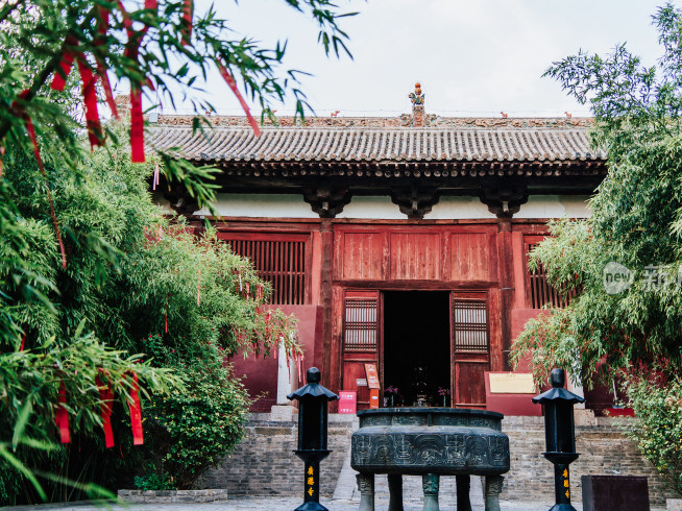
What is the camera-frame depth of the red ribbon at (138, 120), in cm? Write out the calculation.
Edges: (135, 88), (137, 162)
Real span parallel to the image plane: about 27.8 cm
Span in the image = sqrt((137 - 135)^2 + (162 - 88)^2) = 74 px
Focal length: about 710 px
Distance from the camera = focal length * real span / span in the image = 710 * 27.8 / 74 = 266.7 cm
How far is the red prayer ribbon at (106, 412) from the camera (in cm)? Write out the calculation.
Edges: (99, 376), (110, 448)
Real span parallel to the image plane: about 31.5 cm
Span in the image = sqrt((110 - 99)^2 + (448 - 376)^2) = 73 px
Distance from the camera = focal length * real span / span in the image = 710 * 31.5 / 73 = 306.4 cm
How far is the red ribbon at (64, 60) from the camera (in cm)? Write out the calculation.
Edges: (74, 37), (56, 89)
Real span parallel to the image plane: about 18.1 cm
Span in the image = sqrt((74 - 56)^2 + (89 - 37)^2) = 55 px
Distance from the camera = focal length * real span / span in the image = 710 * 18.1 / 55 = 233.7 cm
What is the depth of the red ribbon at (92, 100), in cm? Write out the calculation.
Edges: (83, 56), (97, 145)
Real span parallel to the image plane: about 31.8 cm
Span in the image = sqrt((97 - 83)^2 + (145 - 56)^2) = 90 px
Distance from the camera = focal length * real span / span in the image = 710 * 31.8 / 90 = 250.9 cm
